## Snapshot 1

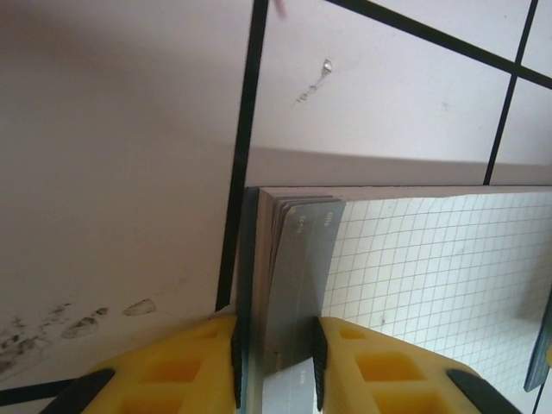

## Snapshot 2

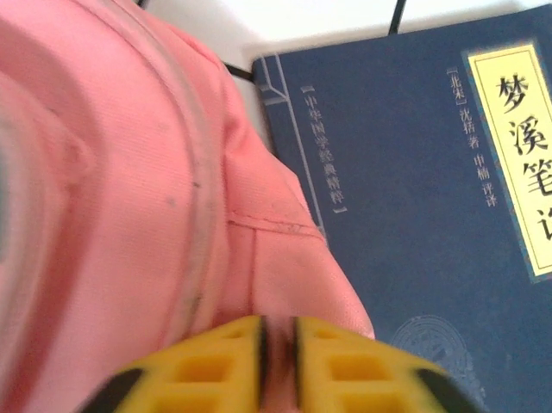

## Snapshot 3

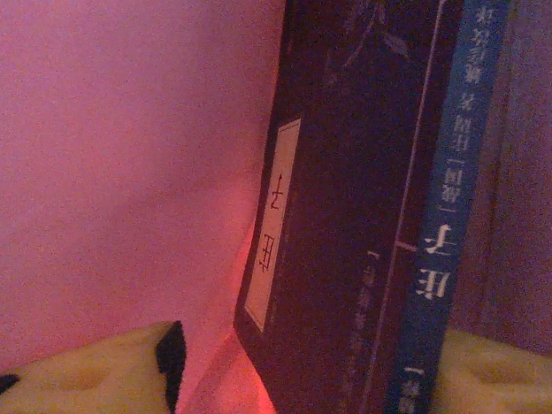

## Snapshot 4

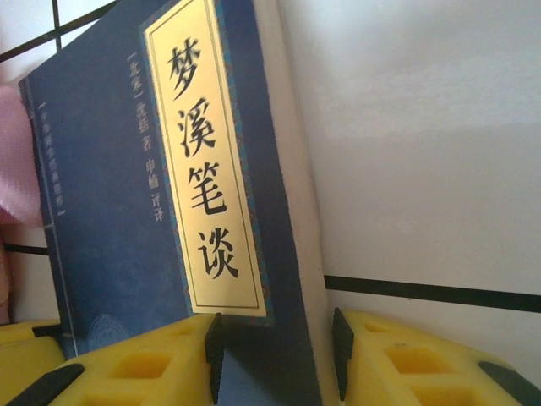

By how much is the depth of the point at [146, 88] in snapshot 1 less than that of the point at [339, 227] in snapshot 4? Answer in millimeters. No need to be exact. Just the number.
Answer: 20
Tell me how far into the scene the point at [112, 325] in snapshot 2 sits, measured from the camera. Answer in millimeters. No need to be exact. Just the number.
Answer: 77
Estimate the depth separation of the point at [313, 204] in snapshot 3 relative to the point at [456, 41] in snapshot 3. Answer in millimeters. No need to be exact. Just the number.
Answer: 48
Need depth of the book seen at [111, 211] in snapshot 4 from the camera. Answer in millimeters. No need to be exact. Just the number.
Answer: 124
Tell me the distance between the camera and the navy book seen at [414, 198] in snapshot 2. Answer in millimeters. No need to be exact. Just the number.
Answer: 128
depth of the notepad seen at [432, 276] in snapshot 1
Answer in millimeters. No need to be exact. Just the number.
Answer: 115
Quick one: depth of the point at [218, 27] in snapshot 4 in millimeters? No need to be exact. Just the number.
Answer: 90
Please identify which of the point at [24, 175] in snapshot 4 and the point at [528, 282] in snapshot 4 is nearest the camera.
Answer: point at [528, 282] in snapshot 4
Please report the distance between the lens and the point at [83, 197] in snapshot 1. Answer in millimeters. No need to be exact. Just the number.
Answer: 71
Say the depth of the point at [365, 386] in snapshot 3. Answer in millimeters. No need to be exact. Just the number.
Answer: 70
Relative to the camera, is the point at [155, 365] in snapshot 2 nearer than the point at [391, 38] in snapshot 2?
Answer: Yes
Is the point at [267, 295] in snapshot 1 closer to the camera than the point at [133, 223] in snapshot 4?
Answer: Yes
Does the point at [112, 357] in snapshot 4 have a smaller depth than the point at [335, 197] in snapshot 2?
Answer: Yes
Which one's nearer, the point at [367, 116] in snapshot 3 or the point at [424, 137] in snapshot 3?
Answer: point at [424, 137] in snapshot 3
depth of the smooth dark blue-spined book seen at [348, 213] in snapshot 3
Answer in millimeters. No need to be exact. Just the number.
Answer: 88
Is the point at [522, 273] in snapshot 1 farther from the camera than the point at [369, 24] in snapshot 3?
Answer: Yes
